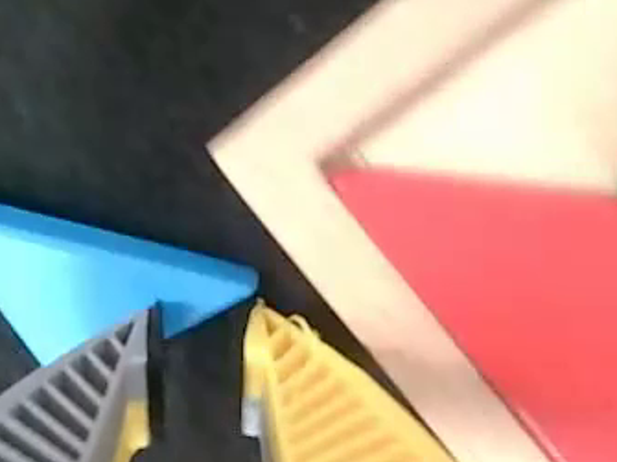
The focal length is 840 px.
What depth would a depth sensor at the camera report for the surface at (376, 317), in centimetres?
11.1 cm
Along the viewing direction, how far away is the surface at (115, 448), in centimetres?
10.2 cm
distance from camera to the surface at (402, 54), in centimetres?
10.4 cm
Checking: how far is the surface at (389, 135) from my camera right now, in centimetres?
10.9 cm
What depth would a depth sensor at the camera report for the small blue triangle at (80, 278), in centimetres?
11.2 cm
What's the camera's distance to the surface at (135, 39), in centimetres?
11.1 cm
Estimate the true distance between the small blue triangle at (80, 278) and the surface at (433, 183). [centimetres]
4.8 cm
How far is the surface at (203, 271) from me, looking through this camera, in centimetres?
11.2 cm
